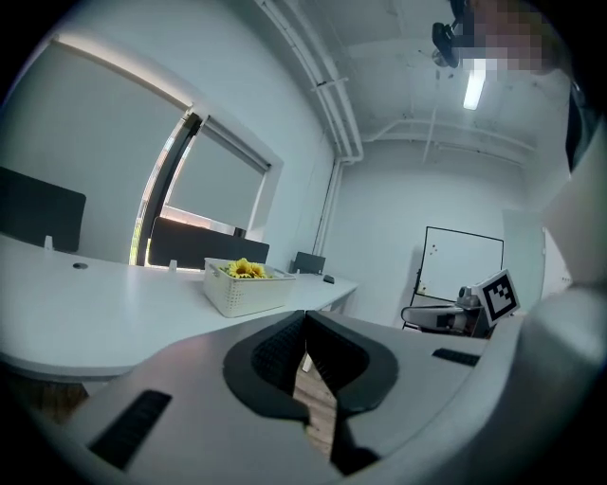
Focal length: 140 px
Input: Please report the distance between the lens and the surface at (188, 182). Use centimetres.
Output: It's roughly 74.7 centimetres from the lens.
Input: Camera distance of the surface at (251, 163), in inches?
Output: Roughly 44.8 inches from the viewpoint.
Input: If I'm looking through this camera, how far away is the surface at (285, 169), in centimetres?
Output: It's about 125.5 centimetres away.
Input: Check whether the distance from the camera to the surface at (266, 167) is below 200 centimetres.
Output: yes
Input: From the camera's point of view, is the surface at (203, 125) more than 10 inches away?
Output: yes
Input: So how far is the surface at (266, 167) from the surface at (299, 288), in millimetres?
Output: Around 1132 millimetres, point to point.
